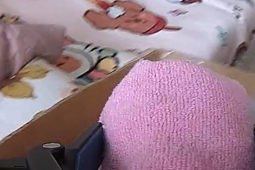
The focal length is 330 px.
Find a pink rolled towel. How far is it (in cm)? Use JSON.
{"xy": [177, 123], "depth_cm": 11.8}
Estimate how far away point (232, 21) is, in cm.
115.3
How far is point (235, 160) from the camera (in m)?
0.115
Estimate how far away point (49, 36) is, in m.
0.502
